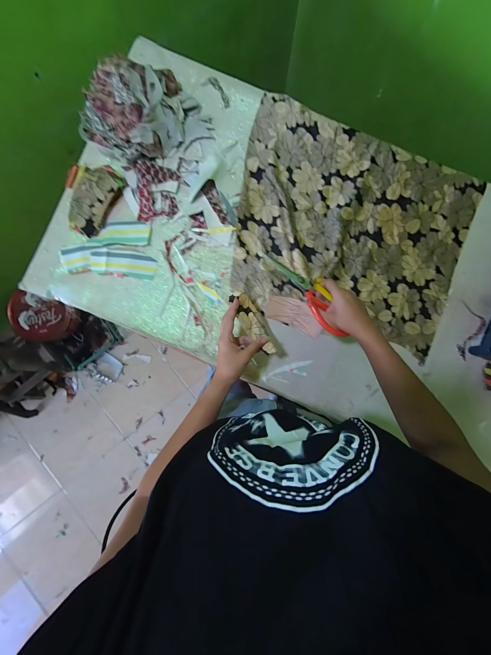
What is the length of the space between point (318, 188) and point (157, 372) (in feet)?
3.628

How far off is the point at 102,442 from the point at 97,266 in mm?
1122

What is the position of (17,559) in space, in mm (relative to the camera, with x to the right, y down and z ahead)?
(-1096, 1113, 1169)

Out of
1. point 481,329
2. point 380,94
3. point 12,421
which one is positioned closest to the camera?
point 481,329

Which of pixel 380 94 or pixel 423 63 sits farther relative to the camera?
pixel 380 94

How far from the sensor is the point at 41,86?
587 mm

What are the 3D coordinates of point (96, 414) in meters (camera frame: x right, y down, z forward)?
(-0.769, 0.447, 1.259)

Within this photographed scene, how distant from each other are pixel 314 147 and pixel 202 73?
0.295 m

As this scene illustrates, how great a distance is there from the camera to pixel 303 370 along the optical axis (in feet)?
1.698

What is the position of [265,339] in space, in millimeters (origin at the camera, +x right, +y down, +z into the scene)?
(36, 21, 437)

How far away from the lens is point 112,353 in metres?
1.256

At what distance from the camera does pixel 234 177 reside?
536 millimetres

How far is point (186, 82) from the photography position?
0.532 meters

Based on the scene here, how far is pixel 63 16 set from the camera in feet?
1.720

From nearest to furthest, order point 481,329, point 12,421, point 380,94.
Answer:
1. point 481,329
2. point 380,94
3. point 12,421

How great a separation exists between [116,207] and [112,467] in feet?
4.122

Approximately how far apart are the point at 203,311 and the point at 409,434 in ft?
1.356

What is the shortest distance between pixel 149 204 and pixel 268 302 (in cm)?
33.4

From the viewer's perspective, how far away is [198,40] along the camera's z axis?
0.731 m

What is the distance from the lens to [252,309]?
0.468 meters

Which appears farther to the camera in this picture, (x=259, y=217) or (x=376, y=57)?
(x=376, y=57)

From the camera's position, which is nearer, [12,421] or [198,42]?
[198,42]

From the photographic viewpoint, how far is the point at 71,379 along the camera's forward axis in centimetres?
124.8
